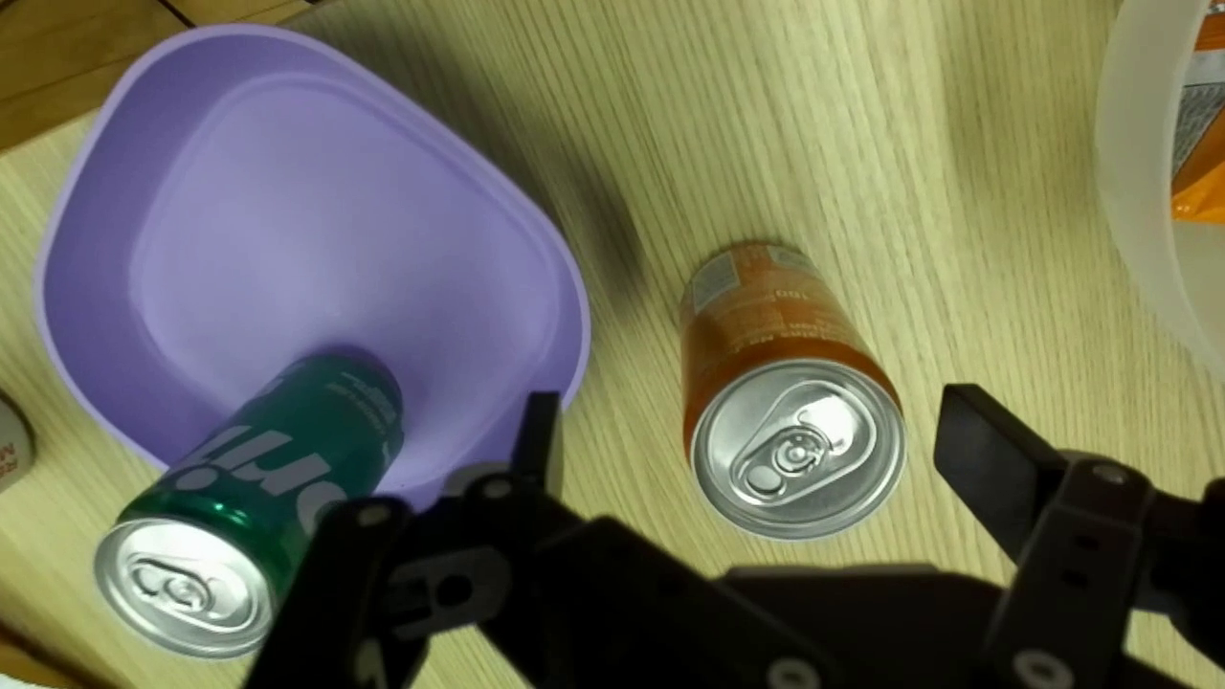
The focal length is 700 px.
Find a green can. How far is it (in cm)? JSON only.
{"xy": [287, 459], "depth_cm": 22.2}
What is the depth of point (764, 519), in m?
0.19
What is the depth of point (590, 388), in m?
0.29
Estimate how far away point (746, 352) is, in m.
0.18
